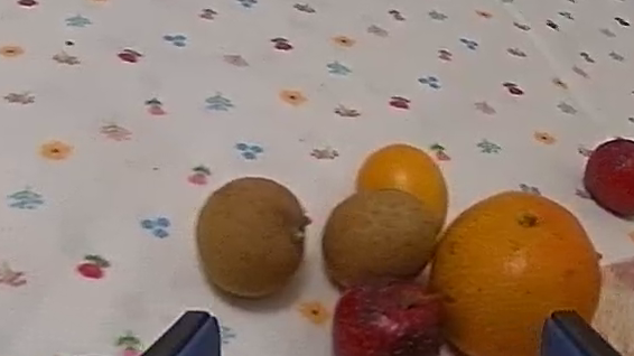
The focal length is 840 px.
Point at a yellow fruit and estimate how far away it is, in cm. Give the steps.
Position in the image: (514, 260)
Opposite edges: (444, 332), (578, 222)
Apparent size = √((578 − 444)² + (332 − 222)²) = 173 px
Real size ≈ 4.1 cm
Distance = focal length × real size ÷ apparent size = 840 × 4.1 ÷ 173 = 19.9 cm
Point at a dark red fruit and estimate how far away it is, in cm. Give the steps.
Position in the image: (619, 168)
Opposite edges: (621, 139), (621, 215)
Apparent size = 215 − 139 = 76 px
Real size ≈ 2.5 cm
Distance = focal length × real size ÷ apparent size = 840 × 2.5 ÷ 76 = 27.6 cm
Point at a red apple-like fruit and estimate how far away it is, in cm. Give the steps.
Position in the image: (383, 325)
Opposite edges: (333, 337), (440, 337)
Apparent size = 440 − 333 = 107 px
Real size ≈ 2.4 cm
Distance = focal length × real size ÷ apparent size = 840 × 2.4 ÷ 107 = 18.8 cm
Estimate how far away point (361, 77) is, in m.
0.289
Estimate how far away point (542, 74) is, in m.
0.335
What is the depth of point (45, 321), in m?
0.166
